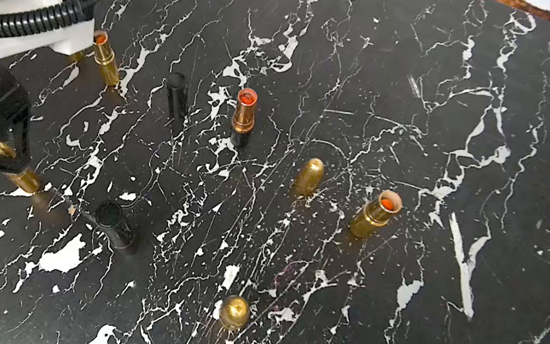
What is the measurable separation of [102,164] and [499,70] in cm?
41.5

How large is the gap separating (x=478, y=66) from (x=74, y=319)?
45.7 cm

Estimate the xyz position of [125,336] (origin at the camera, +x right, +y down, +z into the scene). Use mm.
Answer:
(-118, 122, 280)

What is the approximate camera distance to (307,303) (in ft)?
1.053

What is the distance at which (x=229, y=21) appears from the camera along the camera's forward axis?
428 mm

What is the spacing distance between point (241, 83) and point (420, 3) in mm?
233

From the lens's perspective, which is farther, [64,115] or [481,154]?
[481,154]

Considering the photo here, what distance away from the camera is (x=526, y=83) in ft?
1.490

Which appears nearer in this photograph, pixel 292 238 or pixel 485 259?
pixel 292 238

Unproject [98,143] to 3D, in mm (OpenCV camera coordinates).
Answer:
(-172, -26, 340)

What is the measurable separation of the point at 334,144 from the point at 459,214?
0.385 feet

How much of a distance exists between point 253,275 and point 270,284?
1.6 cm

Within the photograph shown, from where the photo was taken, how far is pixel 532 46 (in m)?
0.476

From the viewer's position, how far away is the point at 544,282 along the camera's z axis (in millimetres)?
368

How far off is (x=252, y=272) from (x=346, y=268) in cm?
7.9

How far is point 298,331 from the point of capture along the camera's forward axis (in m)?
0.311

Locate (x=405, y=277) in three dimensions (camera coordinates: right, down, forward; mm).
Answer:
(102, 80, 347)

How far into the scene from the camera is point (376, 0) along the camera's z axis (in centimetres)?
47.4

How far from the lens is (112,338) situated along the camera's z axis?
0.911 feet

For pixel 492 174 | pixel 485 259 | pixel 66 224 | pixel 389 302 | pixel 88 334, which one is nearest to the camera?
pixel 88 334

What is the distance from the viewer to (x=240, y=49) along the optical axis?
16.30 inches

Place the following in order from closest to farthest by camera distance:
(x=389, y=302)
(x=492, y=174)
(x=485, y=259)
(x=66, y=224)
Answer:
(x=66, y=224) < (x=389, y=302) < (x=485, y=259) < (x=492, y=174)
